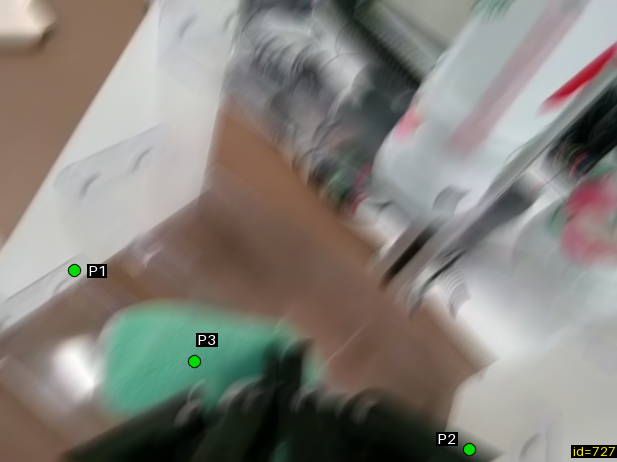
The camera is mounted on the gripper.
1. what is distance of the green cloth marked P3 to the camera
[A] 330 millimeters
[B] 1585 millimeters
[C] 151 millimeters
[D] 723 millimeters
C
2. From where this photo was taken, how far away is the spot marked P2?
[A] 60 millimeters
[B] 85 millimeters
B
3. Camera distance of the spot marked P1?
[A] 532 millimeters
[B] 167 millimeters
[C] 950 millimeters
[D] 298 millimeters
D
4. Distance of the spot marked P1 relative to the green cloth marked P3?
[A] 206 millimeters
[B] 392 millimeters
A
